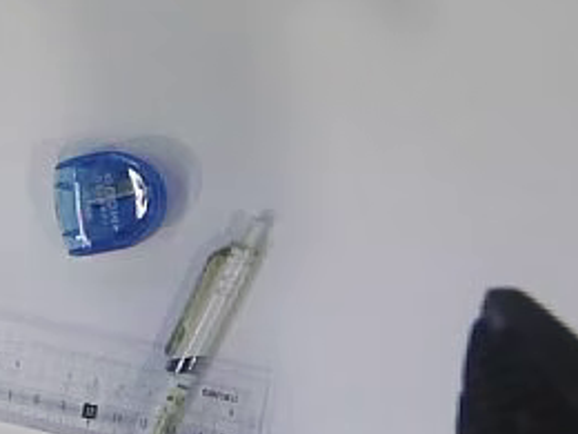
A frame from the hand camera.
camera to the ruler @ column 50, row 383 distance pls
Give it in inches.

The ruler @ column 50, row 383 sits about 16.2 in away.

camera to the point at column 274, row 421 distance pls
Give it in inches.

The point at column 274, row 421 sits about 16.1 in away.

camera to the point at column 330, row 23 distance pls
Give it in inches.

The point at column 330, row 23 sits about 16.1 in away.

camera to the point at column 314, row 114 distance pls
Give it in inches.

The point at column 314, row 114 sits about 16.1 in away.

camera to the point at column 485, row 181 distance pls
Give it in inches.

The point at column 485, row 181 sits about 15.9 in away.

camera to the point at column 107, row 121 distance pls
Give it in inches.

The point at column 107, row 121 sits about 16.3 in away.

